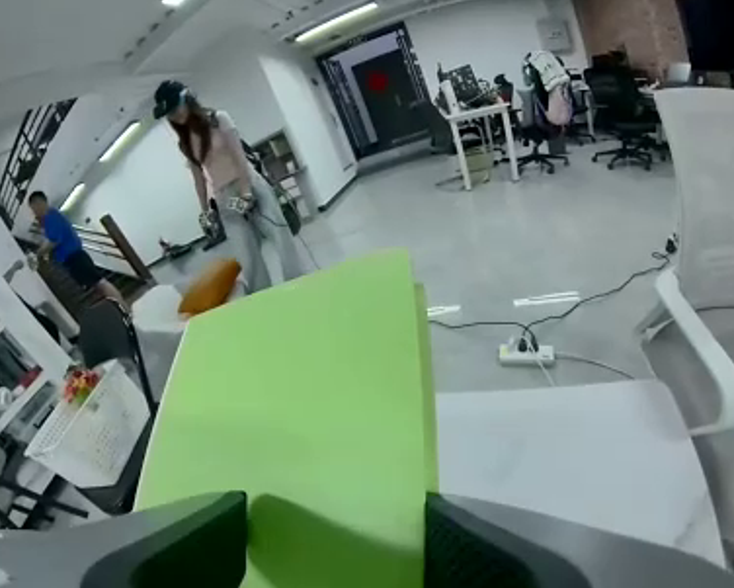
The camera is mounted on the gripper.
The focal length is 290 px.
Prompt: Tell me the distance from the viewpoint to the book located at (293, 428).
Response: about 108 millimeters

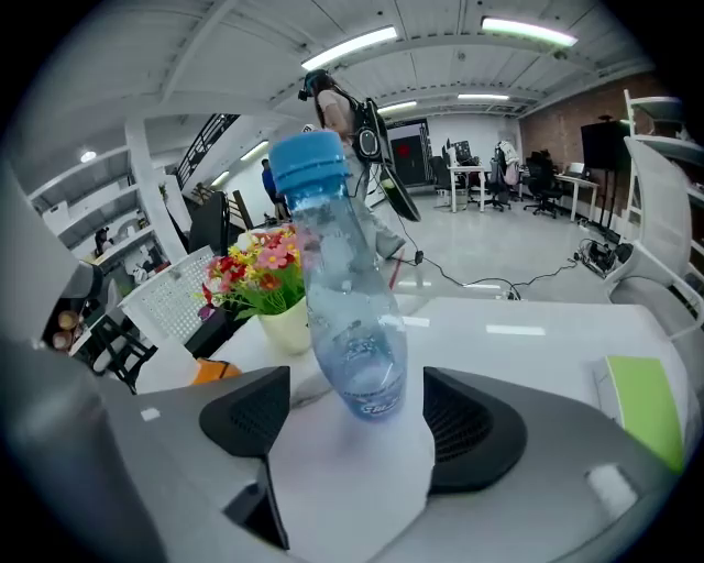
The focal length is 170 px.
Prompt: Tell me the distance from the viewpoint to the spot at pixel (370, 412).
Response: about 125 millimeters

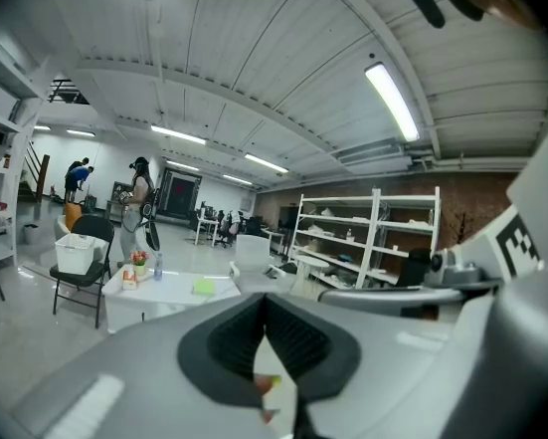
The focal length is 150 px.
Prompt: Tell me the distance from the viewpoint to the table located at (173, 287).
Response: about 928 millimeters

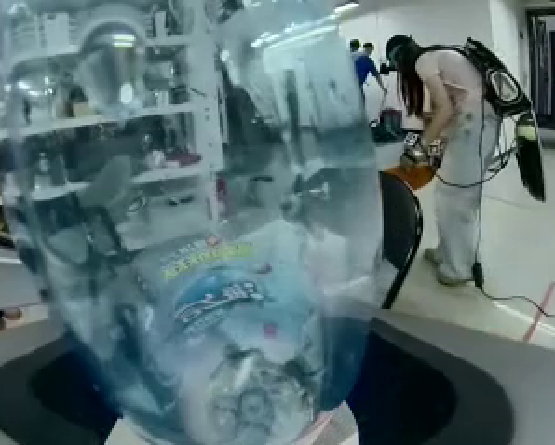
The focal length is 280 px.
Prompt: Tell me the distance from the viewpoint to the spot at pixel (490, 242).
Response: about 1808 millimeters

